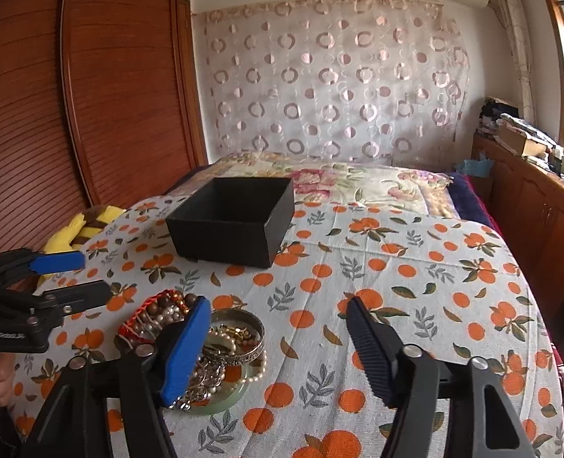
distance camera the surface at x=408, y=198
98.1 centimeters

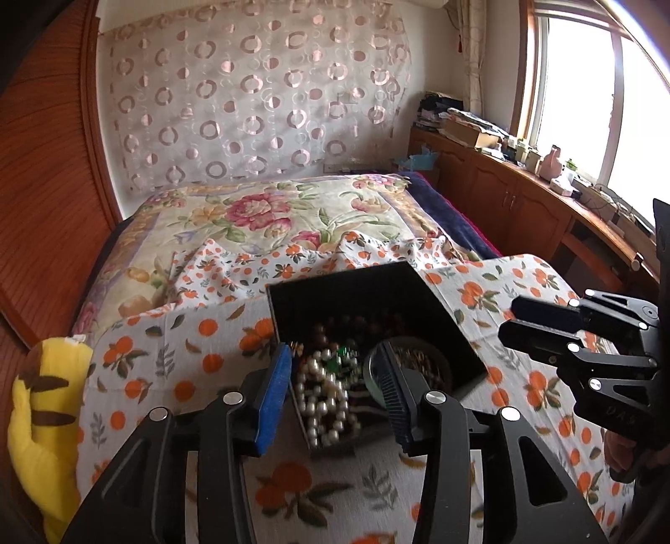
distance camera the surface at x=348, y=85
148.8 centimeters

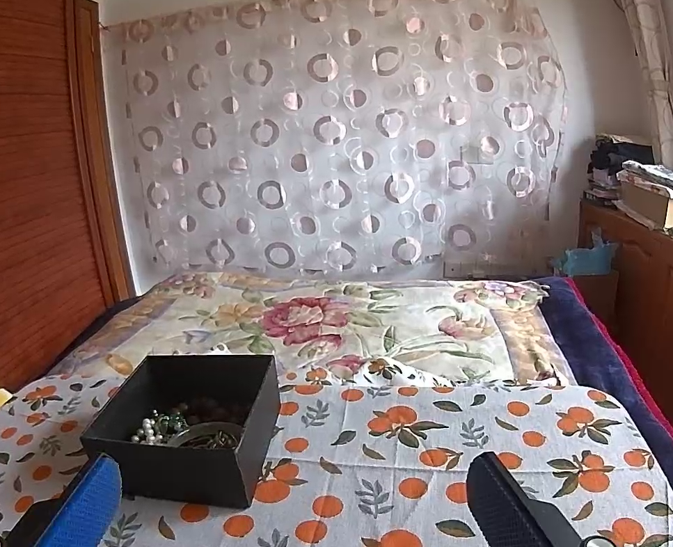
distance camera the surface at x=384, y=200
212.7 centimeters

